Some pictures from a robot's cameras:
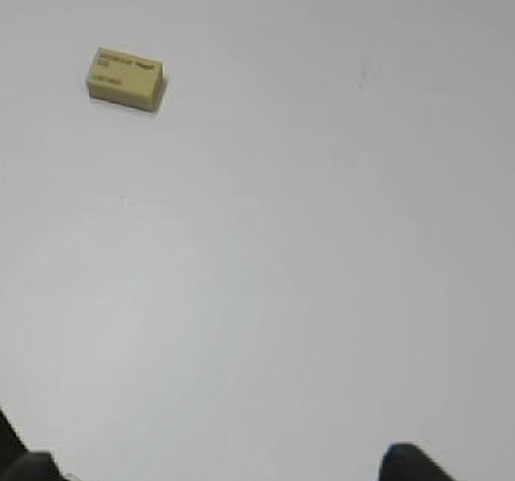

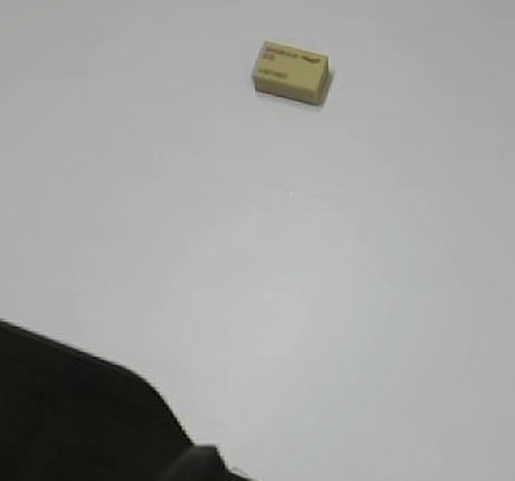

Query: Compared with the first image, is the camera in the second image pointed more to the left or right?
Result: left
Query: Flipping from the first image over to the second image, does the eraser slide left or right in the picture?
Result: right
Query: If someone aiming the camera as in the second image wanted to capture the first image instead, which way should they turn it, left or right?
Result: right
